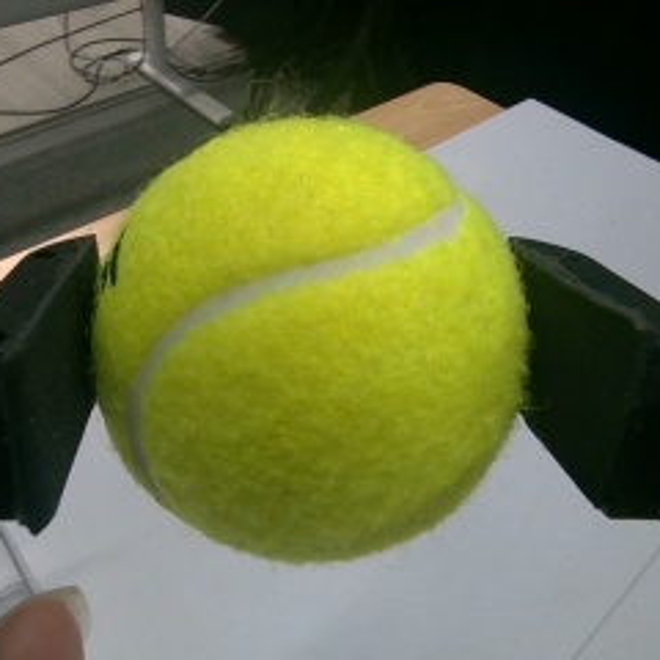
- Check whether the width of the tennis ball near (312, 336) is under 10 cm.
- yes
